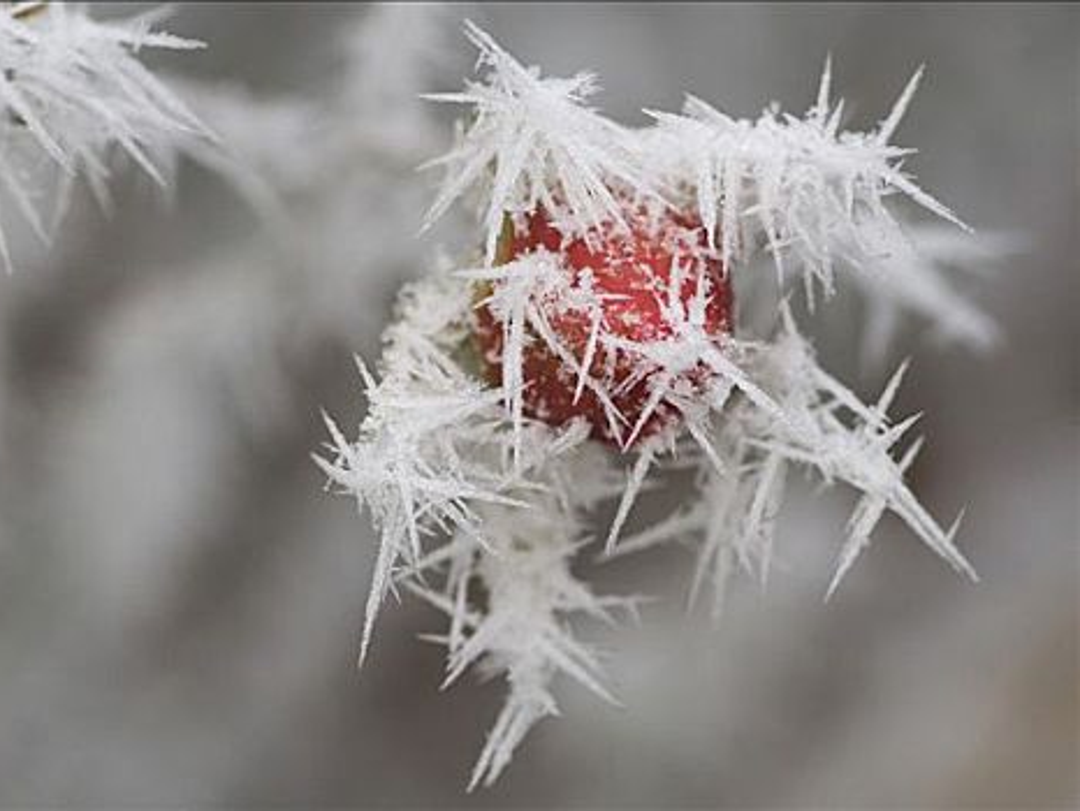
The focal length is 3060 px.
Has the surface at [798, 439] got more than 0.45 meters of space between it and the camera? Write 1 for yes and 0 for no.
0
Has the frost-covered rose hip @ [629, 313] got more than 0.1 meters of space between it and the camera? Write 1 for yes and 0 for no.
1
Has the surface at [800, 443] got more than 0.5 meters of space between it and the camera? Write 1 for yes and 0 for no.
0
